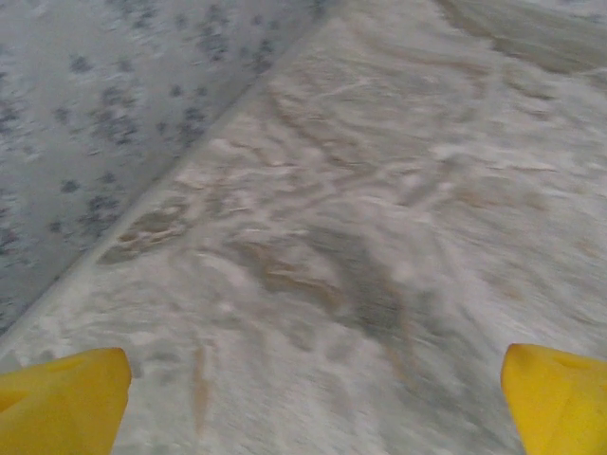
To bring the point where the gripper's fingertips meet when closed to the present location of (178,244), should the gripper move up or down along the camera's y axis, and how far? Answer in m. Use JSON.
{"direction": "up", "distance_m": 0.024}

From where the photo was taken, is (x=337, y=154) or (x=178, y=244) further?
(x=337, y=154)

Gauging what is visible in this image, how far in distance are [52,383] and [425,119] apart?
296 mm

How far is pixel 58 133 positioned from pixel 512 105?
341mm

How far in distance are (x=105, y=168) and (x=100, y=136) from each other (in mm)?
26

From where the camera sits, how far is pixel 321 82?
329 millimetres

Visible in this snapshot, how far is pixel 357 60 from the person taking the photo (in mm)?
341

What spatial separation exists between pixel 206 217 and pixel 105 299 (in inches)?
3.32

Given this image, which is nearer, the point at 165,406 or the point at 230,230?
the point at 165,406

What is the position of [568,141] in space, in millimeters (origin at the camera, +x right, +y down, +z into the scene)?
(199, -66, 282)

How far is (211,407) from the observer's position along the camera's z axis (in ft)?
0.68

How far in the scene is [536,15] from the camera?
359 mm

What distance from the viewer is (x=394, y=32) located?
0.36m

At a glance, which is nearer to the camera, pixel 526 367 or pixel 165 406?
pixel 526 367

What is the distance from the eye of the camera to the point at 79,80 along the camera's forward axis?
240 millimetres

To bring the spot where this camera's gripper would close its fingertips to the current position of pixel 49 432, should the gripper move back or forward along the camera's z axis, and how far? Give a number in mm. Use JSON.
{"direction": "back", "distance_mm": 26}

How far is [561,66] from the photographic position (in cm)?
32.2

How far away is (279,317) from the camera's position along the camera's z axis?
230mm

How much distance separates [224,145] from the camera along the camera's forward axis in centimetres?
30.0

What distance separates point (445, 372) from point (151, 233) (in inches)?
8.31

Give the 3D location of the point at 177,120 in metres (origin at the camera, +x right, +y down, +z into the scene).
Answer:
(-0.116, -0.095, 0.329)

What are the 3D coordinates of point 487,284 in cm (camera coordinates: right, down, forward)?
(11.2, 3.6, 23.2)

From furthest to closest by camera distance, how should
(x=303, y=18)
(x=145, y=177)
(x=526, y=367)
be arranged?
1. (x=303, y=18)
2. (x=145, y=177)
3. (x=526, y=367)

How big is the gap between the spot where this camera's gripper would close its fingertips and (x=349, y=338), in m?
0.13

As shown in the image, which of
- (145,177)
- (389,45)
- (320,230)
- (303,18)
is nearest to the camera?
(320,230)

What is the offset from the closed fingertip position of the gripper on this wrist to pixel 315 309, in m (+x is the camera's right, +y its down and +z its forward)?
(0.003, 0.015, 0.138)

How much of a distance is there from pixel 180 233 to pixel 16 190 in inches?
4.11
